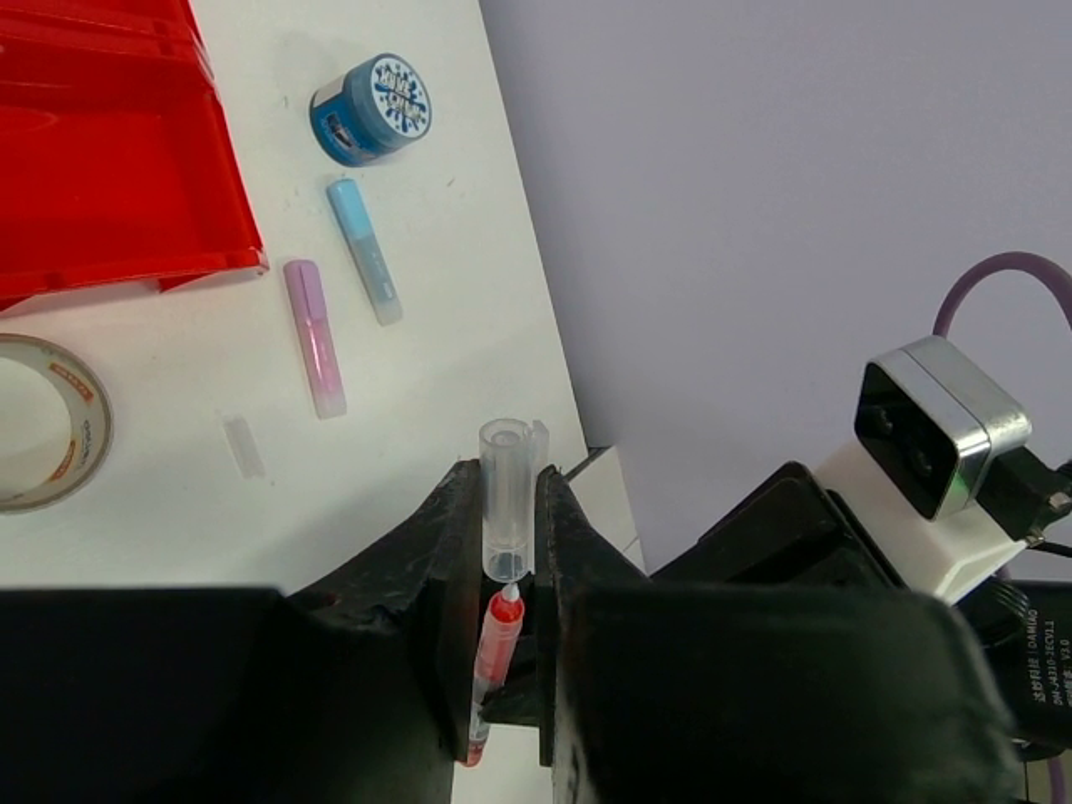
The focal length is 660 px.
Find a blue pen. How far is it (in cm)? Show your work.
Location: (344, 193)
Endpoints: (338, 181), (395, 322)
Apparent span = √((395 − 338)² + (322 − 181)²) = 152 px
Real span ≈ 11.9 cm
Depth = focal length × real span / apparent span = 660 × 11.9 / 152 = 51.7 cm
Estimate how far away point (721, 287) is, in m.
0.699
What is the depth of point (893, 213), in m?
0.596
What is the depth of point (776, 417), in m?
0.714
